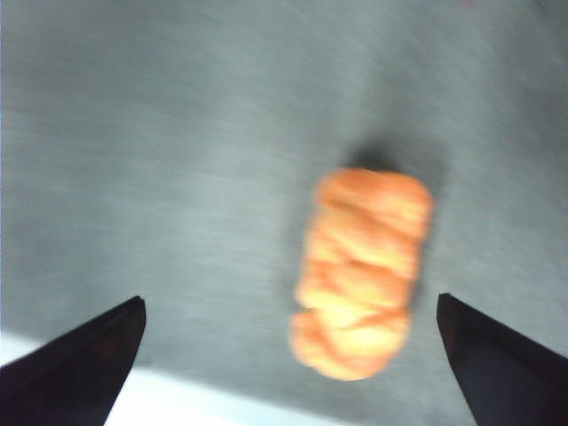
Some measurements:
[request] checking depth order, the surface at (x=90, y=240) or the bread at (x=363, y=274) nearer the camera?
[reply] The bread at (x=363, y=274)
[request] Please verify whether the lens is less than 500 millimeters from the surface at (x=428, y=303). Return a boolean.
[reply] True
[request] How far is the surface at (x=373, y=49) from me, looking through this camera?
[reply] Roughly 232 millimeters
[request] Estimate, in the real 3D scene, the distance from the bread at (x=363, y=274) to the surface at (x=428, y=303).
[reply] Roughly 56 millimeters
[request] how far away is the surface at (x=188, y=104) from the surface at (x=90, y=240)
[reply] Roughly 121 millimeters
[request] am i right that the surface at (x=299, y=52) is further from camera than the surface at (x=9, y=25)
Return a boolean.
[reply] False
